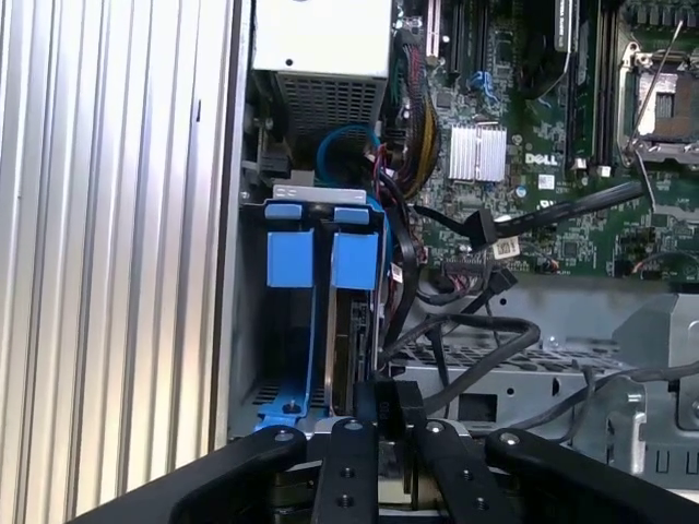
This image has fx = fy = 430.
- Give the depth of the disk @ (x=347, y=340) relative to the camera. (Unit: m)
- 0.208 m or so.
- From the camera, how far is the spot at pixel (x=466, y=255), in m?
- The camera is 0.341 m from the spot at pixel (x=466, y=255).
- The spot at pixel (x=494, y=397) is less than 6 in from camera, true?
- No
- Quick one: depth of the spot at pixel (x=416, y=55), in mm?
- Looks like 269 mm.
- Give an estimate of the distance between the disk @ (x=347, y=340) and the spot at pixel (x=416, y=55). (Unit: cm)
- It's about 18.3 cm.
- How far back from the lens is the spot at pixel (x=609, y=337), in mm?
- The spot at pixel (x=609, y=337) sits about 358 mm away.
